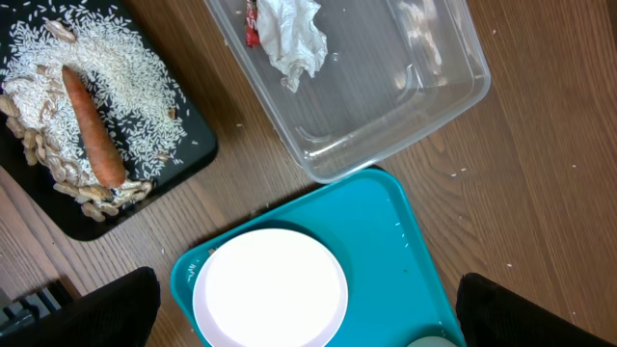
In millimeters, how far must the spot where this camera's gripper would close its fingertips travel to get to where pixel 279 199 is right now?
285

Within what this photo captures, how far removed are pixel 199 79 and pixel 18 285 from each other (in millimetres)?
317

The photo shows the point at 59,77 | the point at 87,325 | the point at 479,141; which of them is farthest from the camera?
the point at 479,141

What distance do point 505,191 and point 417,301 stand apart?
0.19m

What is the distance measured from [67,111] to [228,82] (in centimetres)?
16.9

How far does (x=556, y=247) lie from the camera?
441 mm

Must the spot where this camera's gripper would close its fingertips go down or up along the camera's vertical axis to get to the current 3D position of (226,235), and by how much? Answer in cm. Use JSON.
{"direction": "down", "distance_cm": 3.8}

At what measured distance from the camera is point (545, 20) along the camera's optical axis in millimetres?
377

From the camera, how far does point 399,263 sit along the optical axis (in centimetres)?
41.2

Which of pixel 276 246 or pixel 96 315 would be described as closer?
pixel 96 315

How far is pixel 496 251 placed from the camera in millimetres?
431

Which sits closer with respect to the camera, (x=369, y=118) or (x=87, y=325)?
(x=87, y=325)

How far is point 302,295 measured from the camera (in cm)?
39.7

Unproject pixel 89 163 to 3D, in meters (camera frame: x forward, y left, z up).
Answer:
(0.337, 0.240, 0.012)

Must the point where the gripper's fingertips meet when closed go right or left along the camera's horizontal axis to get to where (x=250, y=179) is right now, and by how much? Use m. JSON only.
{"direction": "left", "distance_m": 0.069}

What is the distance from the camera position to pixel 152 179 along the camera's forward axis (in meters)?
0.35

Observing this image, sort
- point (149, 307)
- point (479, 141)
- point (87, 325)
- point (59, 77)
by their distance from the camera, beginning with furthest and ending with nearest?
point (479, 141) → point (59, 77) → point (149, 307) → point (87, 325)

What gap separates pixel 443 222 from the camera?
412 millimetres

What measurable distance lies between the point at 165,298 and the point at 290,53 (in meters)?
0.32

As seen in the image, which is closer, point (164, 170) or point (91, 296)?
point (91, 296)

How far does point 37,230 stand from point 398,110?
17.22 inches

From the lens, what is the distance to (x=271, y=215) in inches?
14.62

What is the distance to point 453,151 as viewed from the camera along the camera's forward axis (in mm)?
396

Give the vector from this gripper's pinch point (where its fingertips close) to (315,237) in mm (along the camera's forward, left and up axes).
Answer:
(296, -9, -45)

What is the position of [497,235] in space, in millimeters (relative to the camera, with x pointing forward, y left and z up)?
(426, -258, -84)

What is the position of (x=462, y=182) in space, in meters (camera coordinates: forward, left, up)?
(0.405, -0.198, -0.010)

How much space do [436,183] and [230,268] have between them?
0.911ft
